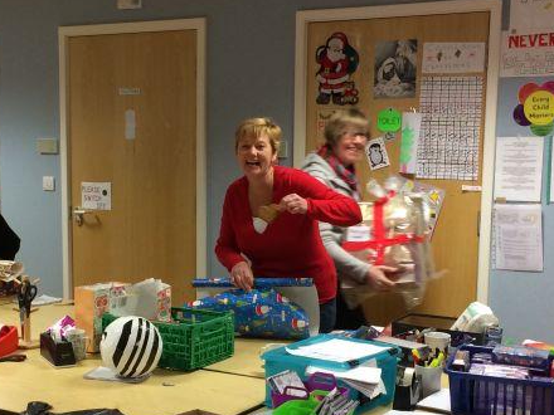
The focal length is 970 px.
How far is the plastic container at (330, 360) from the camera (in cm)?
274.4
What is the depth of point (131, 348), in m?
2.957
